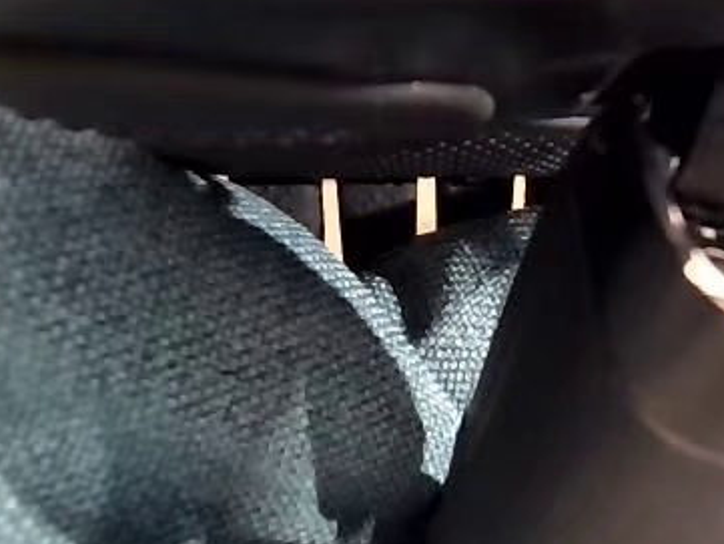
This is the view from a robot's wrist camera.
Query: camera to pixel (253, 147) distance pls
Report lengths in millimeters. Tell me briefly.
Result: 84 mm.
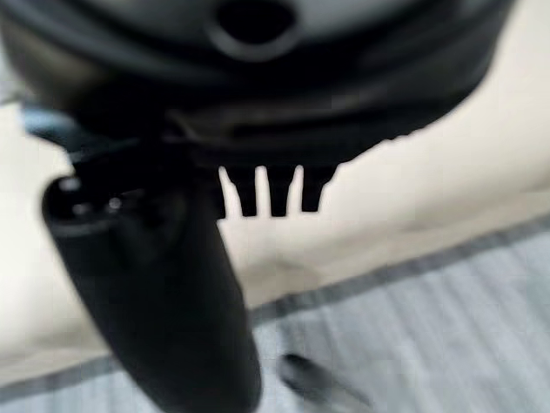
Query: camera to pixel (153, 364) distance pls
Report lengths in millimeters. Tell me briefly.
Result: 84 mm.
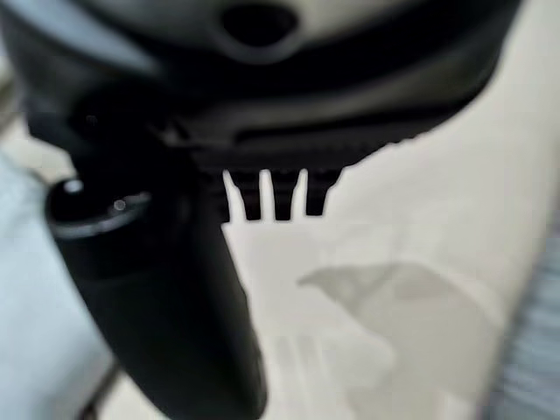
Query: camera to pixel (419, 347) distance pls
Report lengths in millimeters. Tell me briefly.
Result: 226 mm.
